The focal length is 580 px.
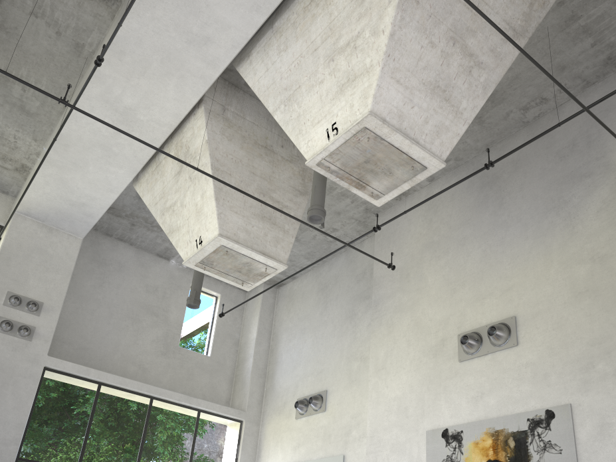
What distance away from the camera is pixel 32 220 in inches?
474

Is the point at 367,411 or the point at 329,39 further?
the point at 367,411

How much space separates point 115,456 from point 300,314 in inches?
768

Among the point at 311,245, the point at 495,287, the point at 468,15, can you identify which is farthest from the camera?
the point at 311,245

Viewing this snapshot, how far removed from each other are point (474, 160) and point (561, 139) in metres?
1.68

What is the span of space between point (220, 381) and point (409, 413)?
6.26m

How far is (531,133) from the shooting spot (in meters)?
9.61

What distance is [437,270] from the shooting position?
10015mm

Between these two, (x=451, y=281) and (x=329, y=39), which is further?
(x=451, y=281)

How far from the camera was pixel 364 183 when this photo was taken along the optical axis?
715 centimetres

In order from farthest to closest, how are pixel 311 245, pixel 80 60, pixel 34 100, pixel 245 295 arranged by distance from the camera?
pixel 245 295 → pixel 311 245 → pixel 34 100 → pixel 80 60

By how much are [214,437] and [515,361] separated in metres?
34.4

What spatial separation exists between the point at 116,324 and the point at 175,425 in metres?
20.7

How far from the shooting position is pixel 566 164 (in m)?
8.76

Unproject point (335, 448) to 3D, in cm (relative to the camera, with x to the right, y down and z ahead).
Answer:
(53, 419, 1086)

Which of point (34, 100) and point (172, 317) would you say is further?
point (172, 317)

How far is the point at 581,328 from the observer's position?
7.40 meters

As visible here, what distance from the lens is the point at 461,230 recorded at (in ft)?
32.7

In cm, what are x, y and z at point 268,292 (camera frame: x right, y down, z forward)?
(-102, 160, 1508)

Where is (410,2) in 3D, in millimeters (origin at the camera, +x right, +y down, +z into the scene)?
(1034, -2277, 6206)

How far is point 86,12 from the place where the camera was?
8737mm

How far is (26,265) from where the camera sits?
1157 centimetres

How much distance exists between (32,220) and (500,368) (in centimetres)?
948
